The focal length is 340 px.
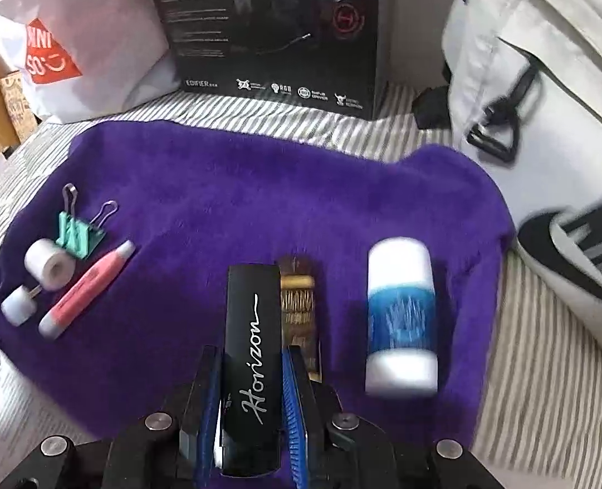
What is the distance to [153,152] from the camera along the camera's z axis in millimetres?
257

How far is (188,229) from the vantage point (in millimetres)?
229

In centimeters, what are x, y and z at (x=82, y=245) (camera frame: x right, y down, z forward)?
(-15.9, -0.2, 21.5)

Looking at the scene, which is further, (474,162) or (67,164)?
(67,164)

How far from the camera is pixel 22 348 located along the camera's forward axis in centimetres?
16.7

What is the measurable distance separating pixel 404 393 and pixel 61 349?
0.689ft

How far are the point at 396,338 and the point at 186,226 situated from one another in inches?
6.25

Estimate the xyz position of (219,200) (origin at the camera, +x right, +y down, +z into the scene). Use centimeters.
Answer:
(-5.9, -3.2, 24.2)

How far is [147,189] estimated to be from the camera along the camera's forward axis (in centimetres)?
25.4

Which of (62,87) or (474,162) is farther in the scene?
(62,87)

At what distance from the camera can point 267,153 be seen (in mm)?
232

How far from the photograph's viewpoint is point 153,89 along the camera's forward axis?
332 mm

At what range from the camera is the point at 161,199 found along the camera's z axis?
248 mm

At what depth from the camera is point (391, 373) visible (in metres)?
0.139

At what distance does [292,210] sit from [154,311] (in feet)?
0.366

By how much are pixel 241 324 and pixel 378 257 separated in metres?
0.087

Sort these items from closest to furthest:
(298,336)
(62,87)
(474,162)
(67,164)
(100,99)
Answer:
(298,336)
(474,162)
(67,164)
(62,87)
(100,99)

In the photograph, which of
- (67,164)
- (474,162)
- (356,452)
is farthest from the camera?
(67,164)

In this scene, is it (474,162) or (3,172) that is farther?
(3,172)

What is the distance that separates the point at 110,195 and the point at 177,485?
0.256 meters

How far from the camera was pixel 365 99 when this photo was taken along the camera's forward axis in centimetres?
28.3

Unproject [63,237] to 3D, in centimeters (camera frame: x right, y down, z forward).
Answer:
(-18.2, -0.9, 22.0)

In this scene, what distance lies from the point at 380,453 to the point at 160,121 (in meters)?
0.273
